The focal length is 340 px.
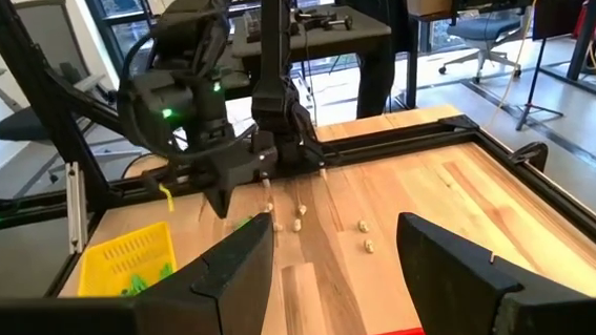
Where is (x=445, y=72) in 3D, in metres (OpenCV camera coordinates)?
(1.463, -0.940, 3.323)

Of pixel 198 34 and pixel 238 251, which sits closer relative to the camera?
pixel 238 251

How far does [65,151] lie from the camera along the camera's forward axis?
573 mm

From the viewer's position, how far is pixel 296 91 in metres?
0.602

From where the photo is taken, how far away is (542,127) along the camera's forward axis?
2.273 m

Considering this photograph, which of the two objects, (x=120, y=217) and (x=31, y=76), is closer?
(x=31, y=76)

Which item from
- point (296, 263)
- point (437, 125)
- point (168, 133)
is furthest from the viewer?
point (437, 125)

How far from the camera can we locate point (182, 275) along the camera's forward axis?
0.066 m

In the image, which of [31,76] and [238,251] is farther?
[31,76]

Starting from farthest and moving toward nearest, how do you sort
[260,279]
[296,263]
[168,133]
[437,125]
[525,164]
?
[437,125], [525,164], [296,263], [168,133], [260,279]

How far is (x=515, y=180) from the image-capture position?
1.796 ft

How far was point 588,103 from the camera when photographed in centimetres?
245.8

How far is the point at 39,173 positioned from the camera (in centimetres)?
265.2

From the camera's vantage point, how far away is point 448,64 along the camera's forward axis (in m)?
3.322

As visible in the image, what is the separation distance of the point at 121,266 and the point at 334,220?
0.317 meters

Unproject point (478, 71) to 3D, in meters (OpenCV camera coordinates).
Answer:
(1.678, -0.887, 3.086)

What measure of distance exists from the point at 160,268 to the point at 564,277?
1.727 ft

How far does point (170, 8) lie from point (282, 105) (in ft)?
0.735

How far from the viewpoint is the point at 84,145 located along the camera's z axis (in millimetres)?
584

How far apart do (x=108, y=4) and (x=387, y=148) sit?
334.9 centimetres

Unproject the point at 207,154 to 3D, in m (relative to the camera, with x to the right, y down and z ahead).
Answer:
(-0.110, -0.015, 0.419)

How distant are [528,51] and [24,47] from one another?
3.880m

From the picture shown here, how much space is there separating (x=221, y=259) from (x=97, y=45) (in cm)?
358.6
